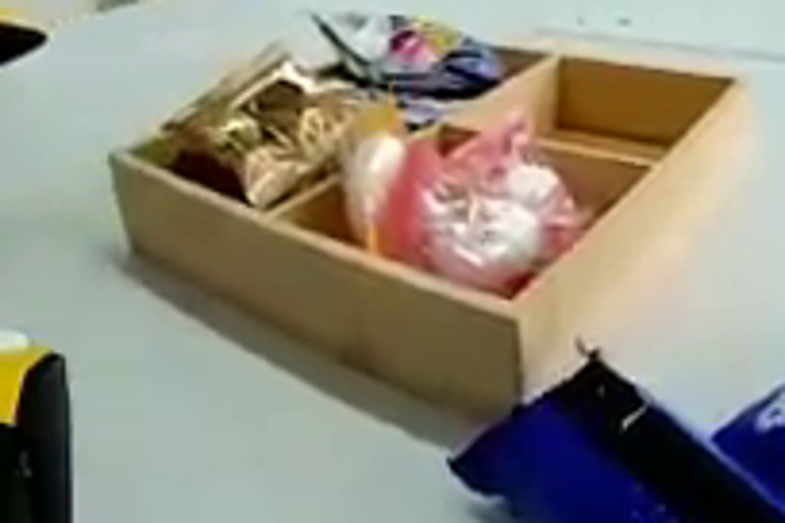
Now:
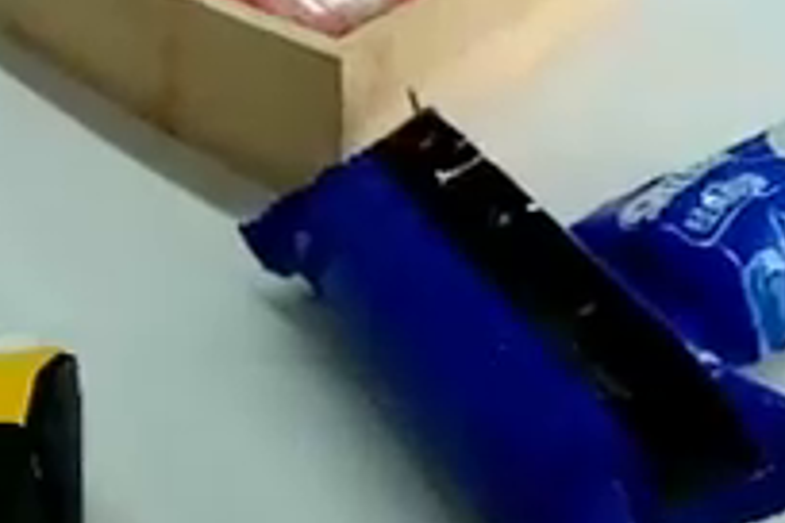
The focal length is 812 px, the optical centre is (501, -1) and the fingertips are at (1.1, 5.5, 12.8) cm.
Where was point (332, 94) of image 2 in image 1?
[512, 348]
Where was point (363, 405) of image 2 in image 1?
out of view
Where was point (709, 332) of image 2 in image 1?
out of view
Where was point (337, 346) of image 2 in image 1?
out of view
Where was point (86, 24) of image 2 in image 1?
[274, 284]
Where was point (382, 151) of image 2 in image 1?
[560, 395]
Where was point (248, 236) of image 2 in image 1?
[454, 467]
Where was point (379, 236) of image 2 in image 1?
[563, 465]
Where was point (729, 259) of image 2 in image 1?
out of view
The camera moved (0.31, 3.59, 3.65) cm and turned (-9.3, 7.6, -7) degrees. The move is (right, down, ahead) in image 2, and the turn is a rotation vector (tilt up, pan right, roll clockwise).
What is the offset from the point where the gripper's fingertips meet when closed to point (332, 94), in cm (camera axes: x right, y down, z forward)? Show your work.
Same point in image 1: (512, 348)
Lens distortion: too large to triangulate
Estimated depth ≈ 17.5 cm
Right of the camera = (x - centre x) · depth / focal length = (332 - 501) · 17.5 / 812 = -3.6 cm
Down from the camera = (y - centre y) · depth / focal length = (94 - (-1)) · 17.5 / 812 = 2.0 cm
From the fingertips = (right, down, depth) - fingertips = (-3.6, 2.0, 17.5) - (1.1, 5.5, 12.8) = (-4.7, -3.5, 4.7) cm
Would the fingertips close on that exact spot? no
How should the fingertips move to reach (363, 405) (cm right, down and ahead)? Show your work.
Same point in image 1: out of view, so can't triangulate
Estimated depth ≈ 13.8 cm
Right of the camera ≈ -2.6 cm
Down from the camera ≈ 7.7 cm
From the fingertips = (right, down, depth) - fingertips = (-2.6, 7.7, 13.8) - (1.1, 5.5, 12.8) = (-3.7, 2.2, 1.0) cm
Would the fingertips close on that exact spot? no
